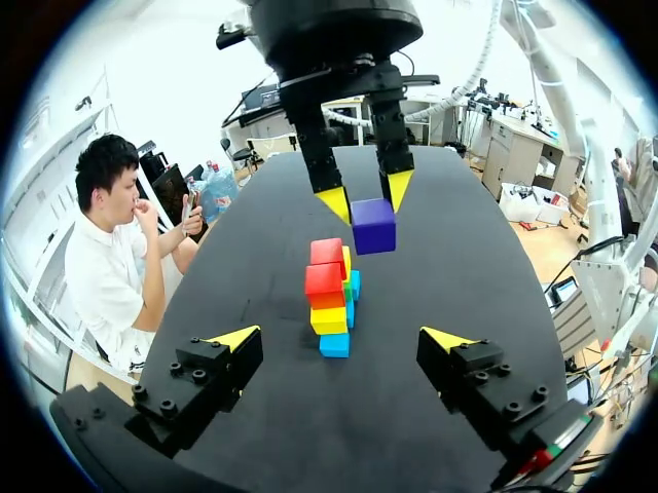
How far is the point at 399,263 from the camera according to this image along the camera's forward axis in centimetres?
33.3

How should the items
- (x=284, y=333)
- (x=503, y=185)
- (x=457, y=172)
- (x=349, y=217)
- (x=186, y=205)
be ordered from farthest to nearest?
1. (x=503, y=185)
2. (x=186, y=205)
3. (x=457, y=172)
4. (x=284, y=333)
5. (x=349, y=217)

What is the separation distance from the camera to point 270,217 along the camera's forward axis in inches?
18.01

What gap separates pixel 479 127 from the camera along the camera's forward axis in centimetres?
170.0

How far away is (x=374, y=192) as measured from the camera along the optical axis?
1.568 ft

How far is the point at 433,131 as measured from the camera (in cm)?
241.2

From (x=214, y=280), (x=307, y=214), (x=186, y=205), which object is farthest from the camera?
(x=186, y=205)

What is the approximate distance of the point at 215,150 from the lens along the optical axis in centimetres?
218.6

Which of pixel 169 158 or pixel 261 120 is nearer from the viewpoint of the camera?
pixel 261 120

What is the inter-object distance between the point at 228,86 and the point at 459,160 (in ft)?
10.654

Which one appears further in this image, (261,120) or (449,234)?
(449,234)

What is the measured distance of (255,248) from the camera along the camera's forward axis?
39.4cm

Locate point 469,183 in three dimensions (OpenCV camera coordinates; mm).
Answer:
(348, -182, 483)

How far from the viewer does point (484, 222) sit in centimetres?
37.6

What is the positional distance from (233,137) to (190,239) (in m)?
2.434

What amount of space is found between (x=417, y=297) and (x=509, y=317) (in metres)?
0.153

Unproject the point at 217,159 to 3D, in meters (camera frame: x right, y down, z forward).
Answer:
(-1.524, -1.148, 2.229)

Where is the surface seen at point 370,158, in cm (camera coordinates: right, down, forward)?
(9.7, -28.6, 62.0)

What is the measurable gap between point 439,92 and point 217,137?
114.69 inches

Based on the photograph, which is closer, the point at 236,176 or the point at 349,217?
the point at 349,217

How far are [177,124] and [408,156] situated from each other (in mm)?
2645

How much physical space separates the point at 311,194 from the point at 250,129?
119.42 inches

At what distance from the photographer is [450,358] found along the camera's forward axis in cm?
7.0
